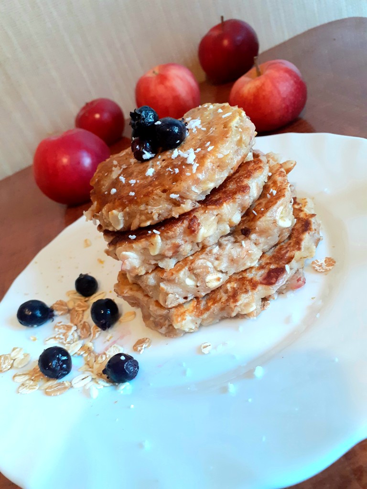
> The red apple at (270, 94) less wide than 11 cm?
yes
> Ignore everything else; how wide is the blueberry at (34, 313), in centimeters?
~1.2 cm
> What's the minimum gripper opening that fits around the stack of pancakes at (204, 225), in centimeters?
~8.1 cm
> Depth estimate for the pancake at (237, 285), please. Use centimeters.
~22.0 cm
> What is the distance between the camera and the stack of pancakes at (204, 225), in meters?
~0.209 m
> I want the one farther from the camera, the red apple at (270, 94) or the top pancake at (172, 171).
the red apple
